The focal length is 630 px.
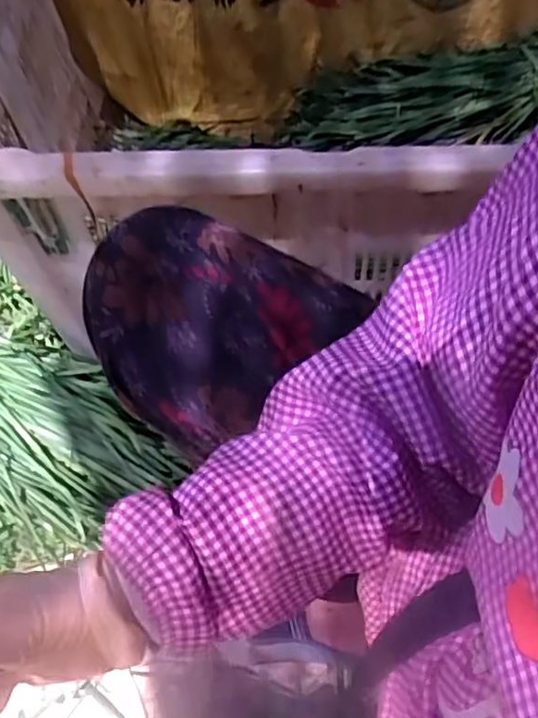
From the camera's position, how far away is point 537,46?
85.6 centimetres

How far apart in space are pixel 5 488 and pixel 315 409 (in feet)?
1.483

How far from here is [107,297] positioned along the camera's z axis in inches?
16.15

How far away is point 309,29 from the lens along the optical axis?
0.906 metres

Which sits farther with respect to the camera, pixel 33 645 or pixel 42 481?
pixel 42 481

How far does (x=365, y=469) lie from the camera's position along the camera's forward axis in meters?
0.328

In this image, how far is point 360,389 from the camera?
34.2 cm

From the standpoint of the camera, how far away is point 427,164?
0.473 metres

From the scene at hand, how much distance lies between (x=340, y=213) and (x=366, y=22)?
47.6cm

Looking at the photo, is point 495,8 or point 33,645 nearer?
point 33,645

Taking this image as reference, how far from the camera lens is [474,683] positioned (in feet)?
0.923

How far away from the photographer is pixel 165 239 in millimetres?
415

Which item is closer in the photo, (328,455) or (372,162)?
(328,455)

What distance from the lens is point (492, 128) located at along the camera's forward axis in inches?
32.27

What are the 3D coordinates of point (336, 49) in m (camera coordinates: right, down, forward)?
(0.091, -0.397, 0.917)

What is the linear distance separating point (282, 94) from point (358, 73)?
0.105 m

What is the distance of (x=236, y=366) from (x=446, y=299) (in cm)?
13.5

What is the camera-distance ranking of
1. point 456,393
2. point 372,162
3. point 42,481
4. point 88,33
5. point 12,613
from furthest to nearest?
point 88,33, point 42,481, point 372,162, point 456,393, point 12,613

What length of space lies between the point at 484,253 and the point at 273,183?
0.210 metres

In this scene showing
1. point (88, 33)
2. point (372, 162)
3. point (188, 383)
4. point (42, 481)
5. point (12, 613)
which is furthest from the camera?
point (88, 33)

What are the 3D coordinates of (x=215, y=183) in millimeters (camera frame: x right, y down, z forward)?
(-38, -122, 490)

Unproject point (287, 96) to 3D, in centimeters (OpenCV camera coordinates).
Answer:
(2.8, -34.9, 94.6)
